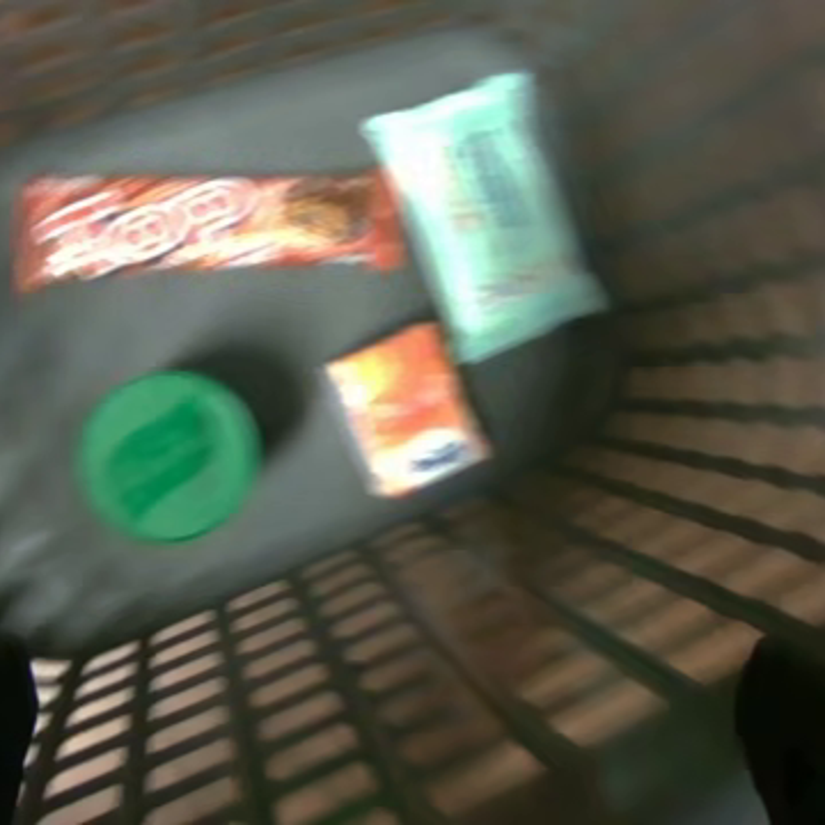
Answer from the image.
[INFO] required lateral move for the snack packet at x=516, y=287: right
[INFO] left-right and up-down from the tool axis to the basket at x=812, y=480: 16.0 centimetres to the right / 7.1 centimetres down
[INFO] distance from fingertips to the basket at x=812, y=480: 24.1 centimetres
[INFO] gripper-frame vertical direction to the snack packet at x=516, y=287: down
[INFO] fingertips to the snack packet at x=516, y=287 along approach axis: 30.5 centimetres
